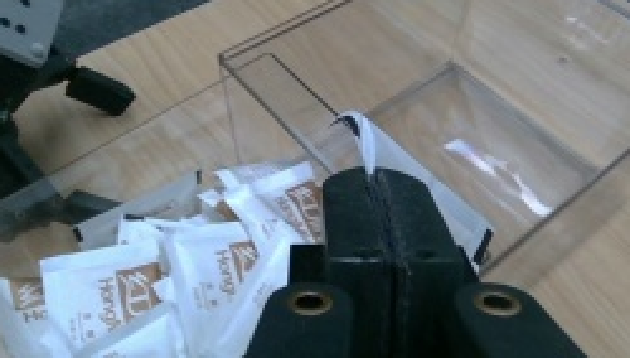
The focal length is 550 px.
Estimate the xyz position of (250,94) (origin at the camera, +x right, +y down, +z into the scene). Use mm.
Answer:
(-29, -38, 248)

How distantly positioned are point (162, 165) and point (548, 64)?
0.798ft

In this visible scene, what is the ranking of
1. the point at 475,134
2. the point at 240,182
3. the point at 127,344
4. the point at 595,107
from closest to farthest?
the point at 127,344, the point at 240,182, the point at 595,107, the point at 475,134

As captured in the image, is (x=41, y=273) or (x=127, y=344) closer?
(x=127, y=344)

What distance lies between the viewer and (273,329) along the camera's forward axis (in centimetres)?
6.7

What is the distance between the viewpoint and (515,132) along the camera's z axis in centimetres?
37.1

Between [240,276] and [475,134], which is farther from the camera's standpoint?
[475,134]

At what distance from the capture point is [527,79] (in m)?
0.369

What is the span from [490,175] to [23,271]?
0.882 feet

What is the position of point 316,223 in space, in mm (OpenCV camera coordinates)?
(1, 22, 270)

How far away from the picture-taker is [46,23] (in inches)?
10.57

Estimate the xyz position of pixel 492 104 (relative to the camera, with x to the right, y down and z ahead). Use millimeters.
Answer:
(126, -53, 386)

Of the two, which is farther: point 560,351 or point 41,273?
point 41,273

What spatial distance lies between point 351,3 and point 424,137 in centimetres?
11.7

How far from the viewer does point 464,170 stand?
0.354m

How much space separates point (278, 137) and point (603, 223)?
20.7 cm

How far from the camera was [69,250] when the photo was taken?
0.883ft

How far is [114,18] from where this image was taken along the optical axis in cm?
132.6

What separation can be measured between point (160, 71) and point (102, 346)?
25.2 centimetres

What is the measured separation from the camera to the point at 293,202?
0.274m

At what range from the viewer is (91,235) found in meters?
0.264

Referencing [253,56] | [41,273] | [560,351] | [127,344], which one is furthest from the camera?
[253,56]

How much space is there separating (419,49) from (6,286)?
279 mm
